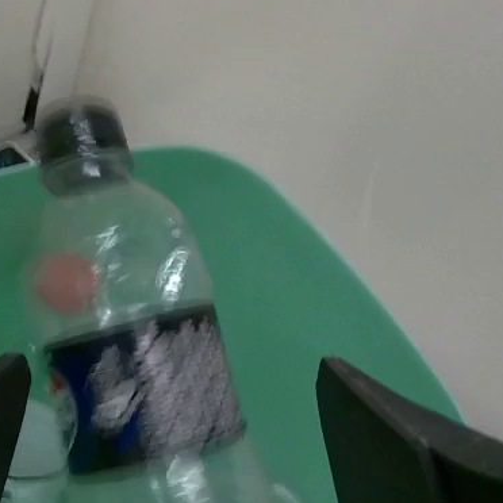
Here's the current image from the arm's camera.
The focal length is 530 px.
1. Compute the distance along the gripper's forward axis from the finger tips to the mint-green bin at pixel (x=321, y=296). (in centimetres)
About 9.2 centimetres.
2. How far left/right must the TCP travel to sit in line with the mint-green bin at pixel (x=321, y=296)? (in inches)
Should be 2.8 inches to the right.
